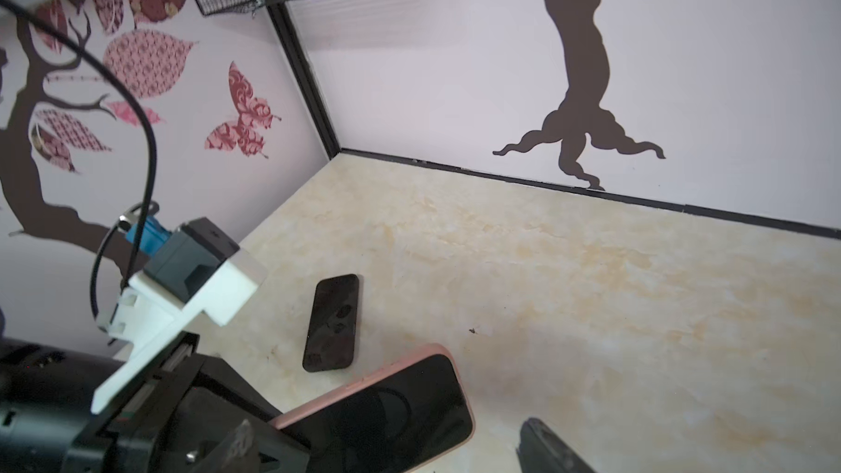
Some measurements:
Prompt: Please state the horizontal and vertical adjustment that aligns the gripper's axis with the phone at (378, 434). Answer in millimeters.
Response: left by 4 and down by 94

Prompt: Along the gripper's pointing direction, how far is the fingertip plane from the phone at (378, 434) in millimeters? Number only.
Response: 68

